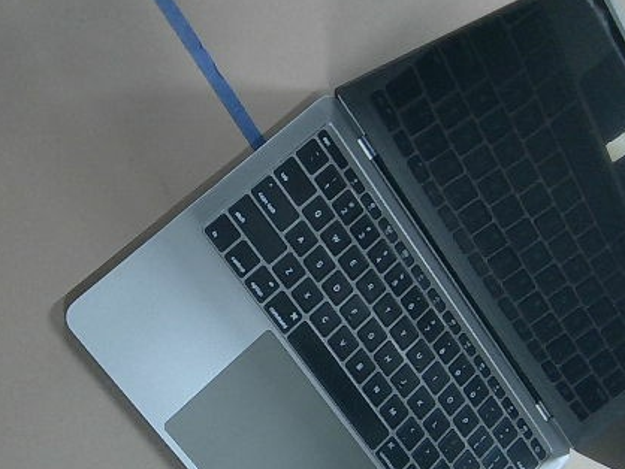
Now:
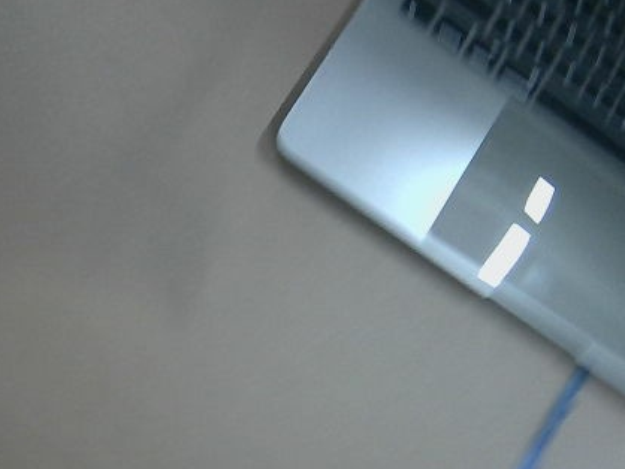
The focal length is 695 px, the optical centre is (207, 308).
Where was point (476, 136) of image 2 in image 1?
[233, 351]
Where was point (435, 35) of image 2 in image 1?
[226, 261]
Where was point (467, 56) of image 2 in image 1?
[245, 286]
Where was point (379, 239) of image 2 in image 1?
[126, 414]
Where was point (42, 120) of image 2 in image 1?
out of view
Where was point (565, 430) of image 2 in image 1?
out of view
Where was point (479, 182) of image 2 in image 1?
[224, 391]
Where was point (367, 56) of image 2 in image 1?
[165, 263]
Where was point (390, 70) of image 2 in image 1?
[180, 281]
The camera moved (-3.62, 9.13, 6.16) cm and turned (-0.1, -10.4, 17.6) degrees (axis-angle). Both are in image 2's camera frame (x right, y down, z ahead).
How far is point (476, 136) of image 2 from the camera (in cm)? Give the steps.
Same point in image 1: (233, 351)
Lens distortion: small
Without the rotation = (233, 351) rotated by (0.1, 10.4, -17.6) degrees = (372, 321)
Parallax in y = 321 - 136 = 185 px
Pixels from centre = 321 - 308 = 13 px
Depth = (focal length * move down - pixels from centre * move ahead) / parallax = (695 * 9.13 - 13 * 6.16) / 185 = (6345.35 - 80.08) / 185 = 6265.27 / 185 = 33.9 cm
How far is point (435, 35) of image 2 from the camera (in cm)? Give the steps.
Same point in image 1: (226, 261)
Lens distortion: small
Without the rotation = (226, 261) rotated by (0.1, 10.4, -17.6) degrees = (336, 236)
Parallax in y = 236 - 35 = 201 px
Pixels from centre = 236 - 308 = -72 px
Depth = (focal length * move down - pixels from centre * move ahead) / parallax = (695 * 9.13 - (-72) * 6.16) / 201 = (6345.35 - (-443.52)) / 201 = 6788.87 / 201 = 33.8 cm
